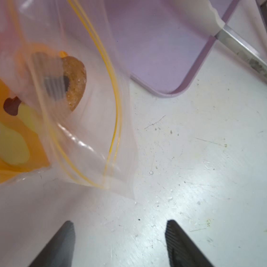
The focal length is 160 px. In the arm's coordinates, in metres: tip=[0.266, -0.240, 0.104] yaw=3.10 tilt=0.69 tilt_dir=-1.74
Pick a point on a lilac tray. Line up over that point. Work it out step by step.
Lilac tray: pixel (162, 50)
Spot straight below the gripper: (111, 204)
Gap right in the picture ≈ 0.069 m
Gap up in the picture ≈ 0.192 m
Picture right, in the arm's axes = (cos(yaw), sin(yaw)) = (cos(3.10), sin(3.10)) = (-0.999, 0.042)
Picture up, in the arm's axes = (-sin(yaw), cos(yaw)) = (-0.042, -0.999)
Move = gap right × picture right + gap up × picture up = 0.069 × (-0.999, 0.042) + 0.192 × (-0.042, -0.999) = (-0.077, -0.189) m
Goal = tip + move = (0.266, -0.240) + (-0.077, -0.189) = (0.189, -0.429) m
Length of the move = √((-0.077)² + (-0.189)²) = 0.204 m
Lined up before the move (within 0.02 m)? 0.204 ≥ 0.02, so no
